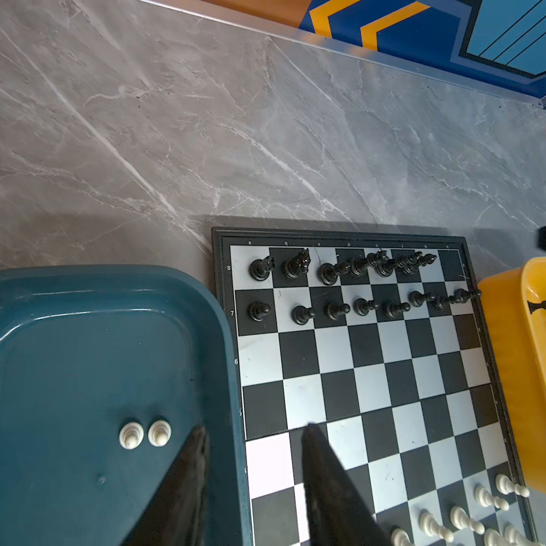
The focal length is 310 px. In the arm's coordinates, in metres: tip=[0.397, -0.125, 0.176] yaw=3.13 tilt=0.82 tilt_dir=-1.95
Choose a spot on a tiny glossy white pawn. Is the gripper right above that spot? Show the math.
Tiny glossy white pawn: pixel (483, 497)
Spot straight below the gripper: (179, 398)
Error right in the image ≈ 0.286 m
Error up in the image ≈ -0.092 m
Image right, in the arm's axes = (cos(yaw), sin(yaw)) = (cos(3.13), sin(3.13)) = (-1.000, 0.012)
Image up, in the arm's axes = (-sin(yaw), cos(yaw)) = (-0.012, -1.000)
Move = error right * image right + error up * image up = 0.286 * (-1.000, 0.012) + (-0.092) * (-0.012, -1.000) = (-0.285, 0.095) m
Goal = tip + move = (0.397, -0.125) + (-0.285, 0.095) = (0.112, -0.030) m
Distance to move = sqrt((-0.285)^2 + 0.095^2) = 0.300 m
Lined up (within 0.02 m)? 0.300 >= 0.02, so no
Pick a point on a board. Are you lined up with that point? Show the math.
Board: pixel (396, 385)
Spot straight below the gripper: (179, 398)
Error right in the image ≈ 0.198 m
Error up in the image ≈ 0.003 m
Image right, in the arm's axes = (cos(yaw), sin(yaw)) = (cos(3.13), sin(3.13)) = (-1.000, 0.012)
Image up, in the arm's axes = (-sin(yaw), cos(yaw)) = (-0.012, -1.000)
Move = error right * image right + error up * image up = 0.198 * (-1.000, 0.012) + 0.003 * (-0.012, -1.000) = (-0.198, -0.001) m
Goal = tip + move = (0.397, -0.125) + (-0.198, -0.001) = (0.199, -0.126) m
Distance to move = sqrt((-0.198)^2 + (-0.001)^2) = 0.198 m
Lined up (within 0.02 m)? 0.198 >= 0.02, so no
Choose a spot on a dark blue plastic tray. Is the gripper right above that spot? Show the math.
Dark blue plastic tray: pixel (41, 355)
Spot straight below the gripper: (179, 398)
Error right in the image ≈ -0.095 m
Error up in the image ≈ 0.029 m
Image right, in the arm's axes = (cos(yaw), sin(yaw)) = (cos(3.13), sin(3.13)) = (-1.000, 0.012)
Image up, in the arm's axes = (-sin(yaw), cos(yaw)) = (-0.012, -1.000)
Move = error right * image right + error up * image up = -0.095 * (-1.000, 0.012) + 0.029 * (-0.012, -1.000) = (0.095, -0.030) m
Goal = tip + move = (0.397, -0.125) + (0.095, -0.030) = (0.492, -0.155) m
Distance to move = sqrt(0.095^2 + (-0.030)^2) = 0.100 m
Lined up (within 0.02 m)? 0.100 >= 0.02, so no
